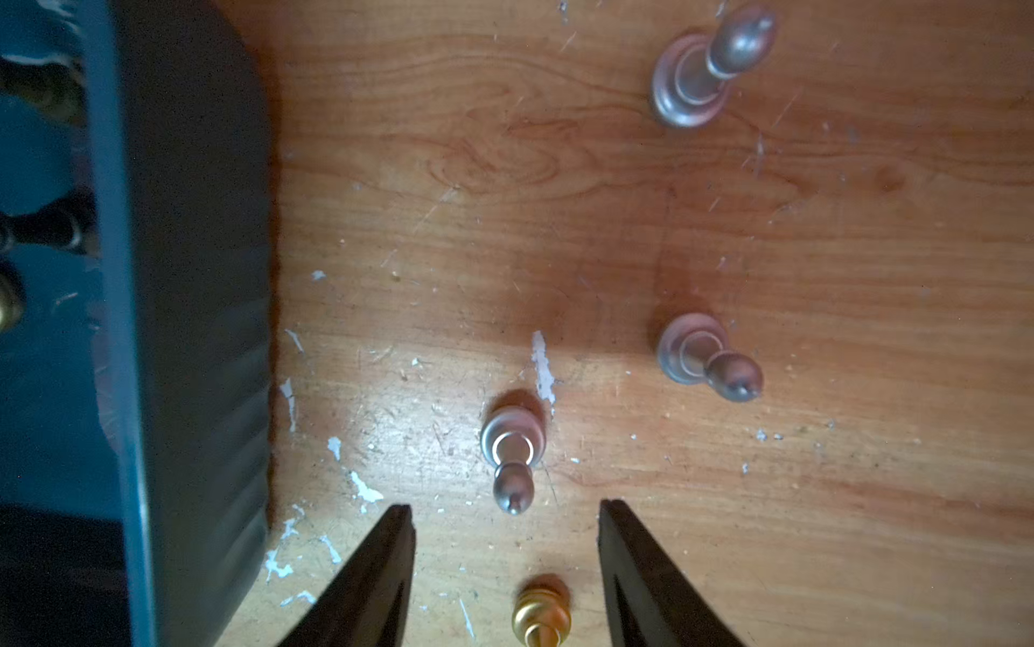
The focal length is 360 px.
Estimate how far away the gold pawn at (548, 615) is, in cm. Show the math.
Physical size ~ 2.5 cm
Edge pixels: (512, 615), (570, 615)
Size in the image = 570 - 512 = 58 px
Distance = focal length * physical size / size in the image = 360 * 2.5 / 58 = 15.5 cm
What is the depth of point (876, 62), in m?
0.12
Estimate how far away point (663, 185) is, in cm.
12.8
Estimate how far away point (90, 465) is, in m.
0.15
